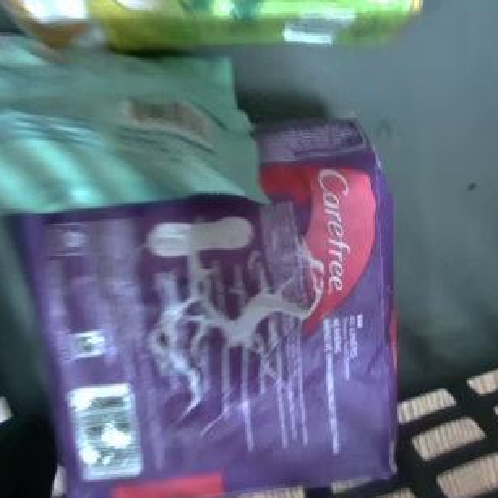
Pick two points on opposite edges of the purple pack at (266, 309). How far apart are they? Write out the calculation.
Physical size ≈ 11.1 cm
Opposite edges: (46, 340), (391, 292)
Size in pixels = √((391 − 46)² + (340 − 292)²) = 348 px
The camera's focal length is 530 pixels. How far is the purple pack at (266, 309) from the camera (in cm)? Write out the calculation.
Depth = focal length × physical size / size in pixels = 530 × 11.1 / 348 = 16.9 cm
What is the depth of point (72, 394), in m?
0.17
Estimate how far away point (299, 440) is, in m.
0.18
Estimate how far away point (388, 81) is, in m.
0.22
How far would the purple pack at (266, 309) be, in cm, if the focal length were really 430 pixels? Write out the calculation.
Depth = focal length × physical size / size in pixels = 430 × 11.1 / 348 = 13.7 cm
